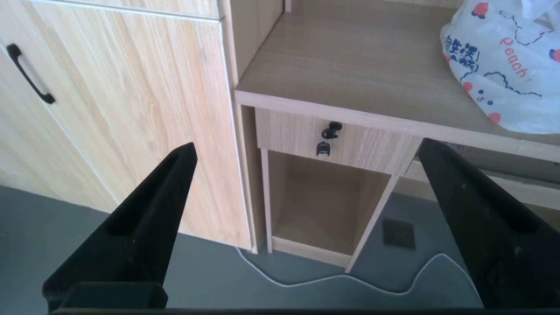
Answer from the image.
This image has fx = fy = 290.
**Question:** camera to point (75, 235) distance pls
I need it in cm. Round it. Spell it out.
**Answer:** One hundred nine centimetres.

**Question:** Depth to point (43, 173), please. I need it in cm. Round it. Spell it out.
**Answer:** Ninety-two centimetres.

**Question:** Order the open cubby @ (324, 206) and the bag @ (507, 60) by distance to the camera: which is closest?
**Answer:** The bag.

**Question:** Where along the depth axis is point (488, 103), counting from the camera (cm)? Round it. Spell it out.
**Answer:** Forty-six centimetres.

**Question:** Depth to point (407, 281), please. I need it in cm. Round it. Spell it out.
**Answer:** One hundred centimetres.

